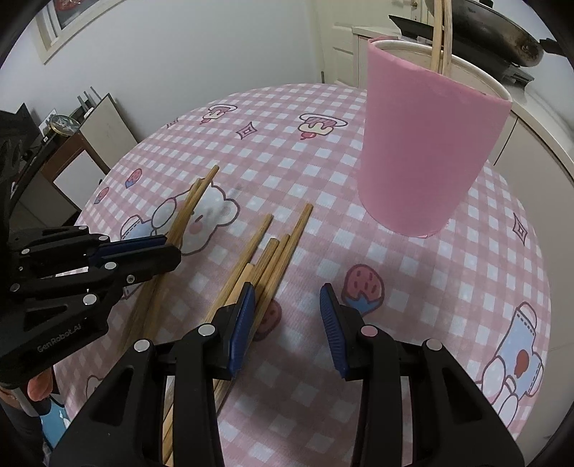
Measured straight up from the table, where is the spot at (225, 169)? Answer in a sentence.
Its height is 0.0 cm.
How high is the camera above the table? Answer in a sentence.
It's 12.8 cm up.
